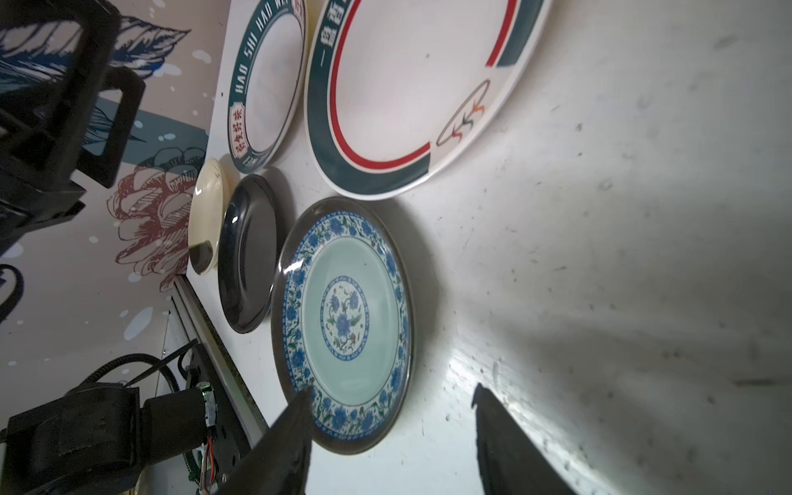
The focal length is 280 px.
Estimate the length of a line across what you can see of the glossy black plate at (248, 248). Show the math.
Physical size ≈ 14.8 cm
Edges: (235, 330), (260, 177)
Size in pixels = √((260 − 235)² + (330 − 177)²) = 155 px
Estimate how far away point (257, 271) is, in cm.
28.6
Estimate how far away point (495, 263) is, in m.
0.13
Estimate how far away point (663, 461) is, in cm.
8.8
